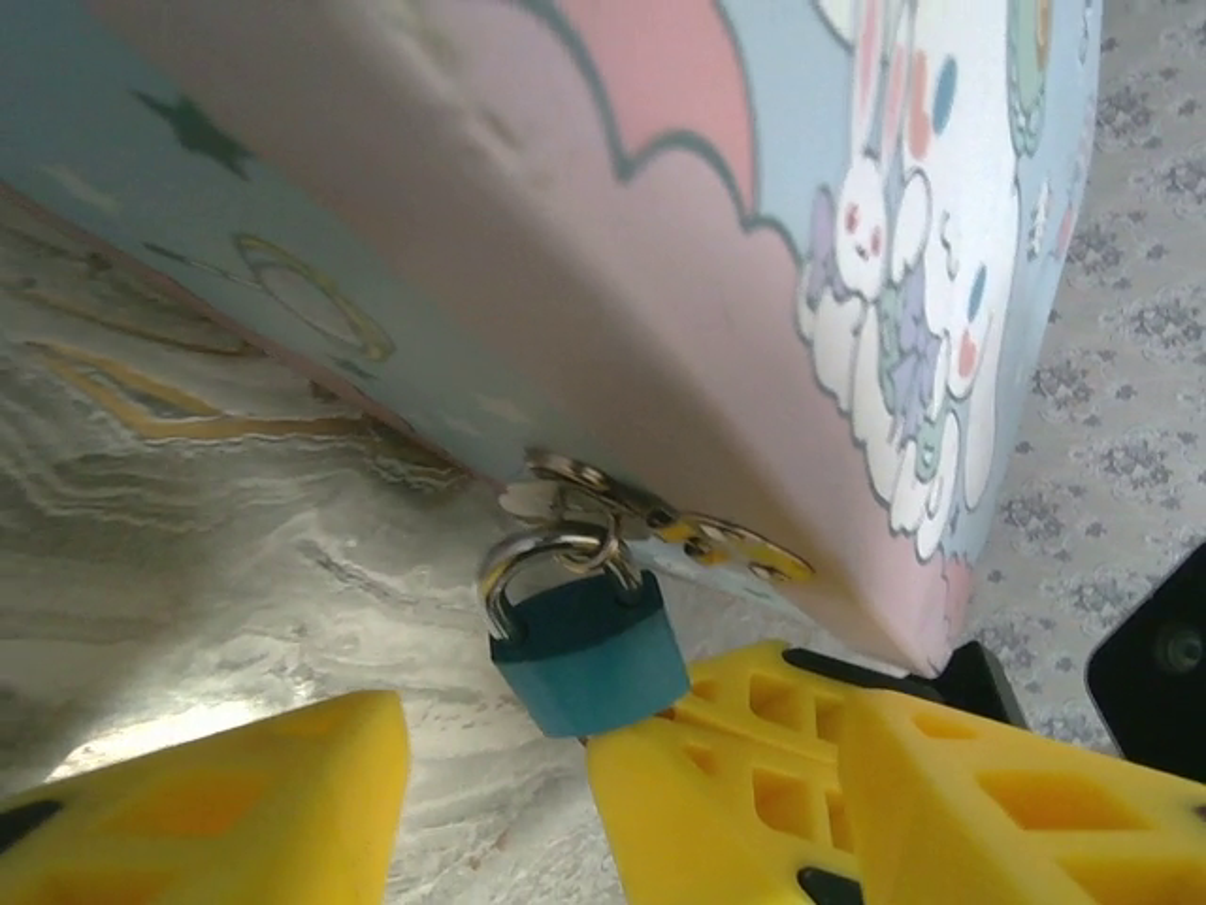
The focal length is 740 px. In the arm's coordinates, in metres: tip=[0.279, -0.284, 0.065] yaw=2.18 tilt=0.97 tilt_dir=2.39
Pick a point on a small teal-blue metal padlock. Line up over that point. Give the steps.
Small teal-blue metal padlock: pixel (588, 651)
Where the gripper would land: (517, 686)
Error right in the picture ≈ 0.007 m
Error up in the picture ≈ 0.005 m
Picture right, in the arm's axes = (cos(yaw), sin(yaw)) = (cos(2.18), sin(2.18)) = (-0.572, 0.820)
Picture up, in the arm's axes = (-sin(yaw), cos(yaw)) = (-0.820, -0.572)
Move = error right · picture right + error up · picture up = 0.007 · (-0.572, 0.820) + 0.005 · (-0.820, -0.572) = (-0.008, 0.003) m
Goal = tip + move = (0.279, -0.284) + (-0.008, 0.003) = (0.271, -0.281) m
Distance to move = √((-0.008)² + 0.003²) = 0.009 m
Lined up before the move (within 0.02 m)? 0.009 < 0.02, so yes
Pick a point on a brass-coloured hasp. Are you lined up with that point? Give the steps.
Brass-coloured hasp: pixel (651, 519)
Where the gripper would land: (517, 686)
Error right in the picture ≈ 0.007 m
Error up in the picture ≈ 0.026 m
Picture right, in the arm's axes = (cos(yaw), sin(yaw)) = (cos(2.18), sin(2.18)) = (-0.572, 0.820)
Picture up, in the arm's axes = (-sin(yaw), cos(yaw)) = (-0.820, -0.572)
Move = error right · picture right + error up · picture up = 0.007 · (-0.572, 0.820) + 0.026 · (-0.820, -0.572) = (-0.025, -0.009) m
Goal = tip + move = (0.279, -0.284) + (-0.025, -0.009) = (0.254, -0.293) m
Distance to move = √((-0.025)² + (-0.009)²) = 0.027 m
Lined up (within 0.02 m)? 0.027 ≥ 0.02, so no
